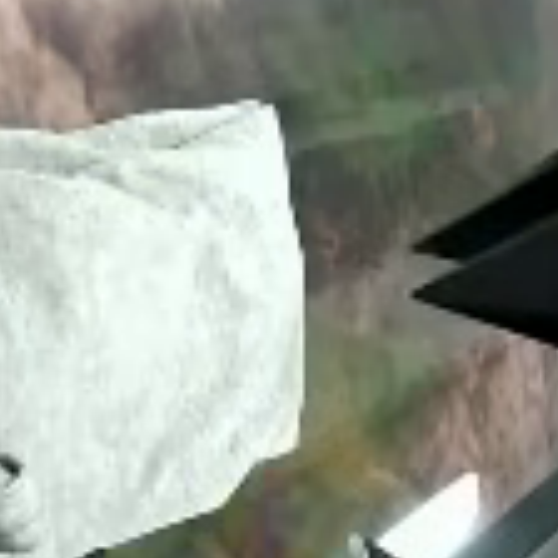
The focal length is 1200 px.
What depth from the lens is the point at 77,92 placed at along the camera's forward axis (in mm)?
442

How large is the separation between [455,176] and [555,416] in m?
0.209

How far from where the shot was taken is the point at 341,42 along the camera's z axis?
567 millimetres

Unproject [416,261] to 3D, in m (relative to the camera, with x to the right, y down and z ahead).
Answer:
(0.071, -0.009, 0.631)

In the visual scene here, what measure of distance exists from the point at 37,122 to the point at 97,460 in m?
0.131

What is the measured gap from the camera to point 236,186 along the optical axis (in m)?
0.510

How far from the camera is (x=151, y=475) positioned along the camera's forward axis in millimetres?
484

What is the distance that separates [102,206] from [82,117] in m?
0.034

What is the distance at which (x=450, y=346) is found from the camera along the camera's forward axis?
668 millimetres

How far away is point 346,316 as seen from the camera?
58.6cm

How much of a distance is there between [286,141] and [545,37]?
0.802 feet

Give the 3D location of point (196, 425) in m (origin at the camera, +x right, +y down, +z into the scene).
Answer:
(-0.035, 0.062, 0.504)

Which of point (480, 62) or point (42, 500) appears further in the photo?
point (480, 62)

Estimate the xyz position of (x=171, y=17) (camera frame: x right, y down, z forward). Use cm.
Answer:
(-4.2, -10.2, 48.0)

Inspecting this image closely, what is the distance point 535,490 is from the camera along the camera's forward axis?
0.769 meters

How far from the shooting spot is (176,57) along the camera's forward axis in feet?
1.583

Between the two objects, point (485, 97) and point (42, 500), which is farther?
point (485, 97)

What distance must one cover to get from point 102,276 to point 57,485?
81 millimetres

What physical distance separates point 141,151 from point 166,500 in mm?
143

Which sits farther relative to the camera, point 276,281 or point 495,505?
point 495,505

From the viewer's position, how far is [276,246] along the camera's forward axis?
52.7 centimetres
